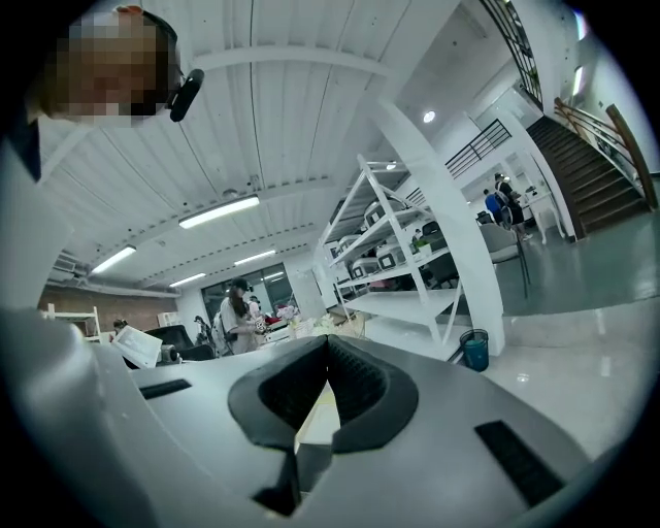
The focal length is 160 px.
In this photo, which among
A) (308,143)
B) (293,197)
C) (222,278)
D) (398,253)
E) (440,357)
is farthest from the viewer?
(222,278)

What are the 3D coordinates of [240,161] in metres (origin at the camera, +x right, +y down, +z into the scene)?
(-1.130, -1.233, 1.595)

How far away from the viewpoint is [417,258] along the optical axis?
1162 millimetres

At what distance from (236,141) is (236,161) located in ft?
0.96

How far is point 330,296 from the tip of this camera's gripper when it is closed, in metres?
4.83

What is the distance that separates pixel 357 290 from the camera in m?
5.79

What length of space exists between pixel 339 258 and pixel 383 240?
66.4 centimetres

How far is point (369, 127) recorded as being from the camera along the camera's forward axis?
1496 mm

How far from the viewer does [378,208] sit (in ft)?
4.43

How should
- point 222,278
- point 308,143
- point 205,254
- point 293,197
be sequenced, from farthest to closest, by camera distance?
point 222,278
point 205,254
point 293,197
point 308,143

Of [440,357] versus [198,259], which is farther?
[198,259]

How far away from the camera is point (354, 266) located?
2131 millimetres

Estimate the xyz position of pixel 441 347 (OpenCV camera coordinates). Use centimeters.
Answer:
(82.2, 64.8, 92.9)

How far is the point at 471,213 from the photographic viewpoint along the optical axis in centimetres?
99.0

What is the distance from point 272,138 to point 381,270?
6.820 ft

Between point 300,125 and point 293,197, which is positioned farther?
point 293,197

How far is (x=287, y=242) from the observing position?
459.6 centimetres

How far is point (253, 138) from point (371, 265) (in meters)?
2.09

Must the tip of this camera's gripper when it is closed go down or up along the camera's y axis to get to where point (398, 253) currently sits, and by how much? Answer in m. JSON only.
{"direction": "up", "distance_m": 0.121}

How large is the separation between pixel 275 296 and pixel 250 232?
2.11m

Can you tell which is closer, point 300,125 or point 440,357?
point 440,357

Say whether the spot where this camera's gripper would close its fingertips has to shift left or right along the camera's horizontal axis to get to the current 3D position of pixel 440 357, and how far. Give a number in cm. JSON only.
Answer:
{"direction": "right", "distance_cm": 84.1}

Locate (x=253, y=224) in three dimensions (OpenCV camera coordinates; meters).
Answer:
(-1.701, -0.781, 3.144)

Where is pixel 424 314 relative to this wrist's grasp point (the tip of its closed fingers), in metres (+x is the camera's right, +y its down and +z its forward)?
(0.769, 0.390, 1.026)

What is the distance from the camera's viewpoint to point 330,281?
4.86m

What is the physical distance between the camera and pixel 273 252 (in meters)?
4.31

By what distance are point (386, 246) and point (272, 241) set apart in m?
3.36
